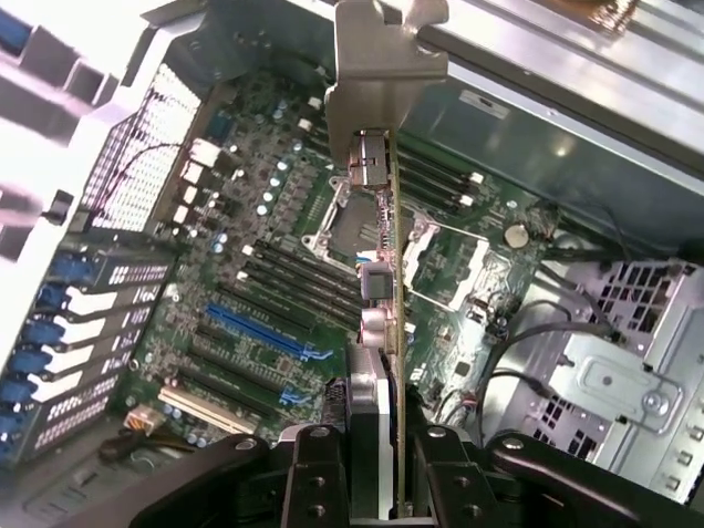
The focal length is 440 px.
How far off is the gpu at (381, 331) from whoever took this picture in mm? 143 mm
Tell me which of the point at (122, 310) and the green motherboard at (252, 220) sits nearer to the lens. the point at (122, 310)
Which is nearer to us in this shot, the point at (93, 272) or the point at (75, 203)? the point at (75, 203)
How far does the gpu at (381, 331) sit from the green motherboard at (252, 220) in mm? 258 mm
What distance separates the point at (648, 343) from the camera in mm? 296 mm
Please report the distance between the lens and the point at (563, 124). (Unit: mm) 225 mm
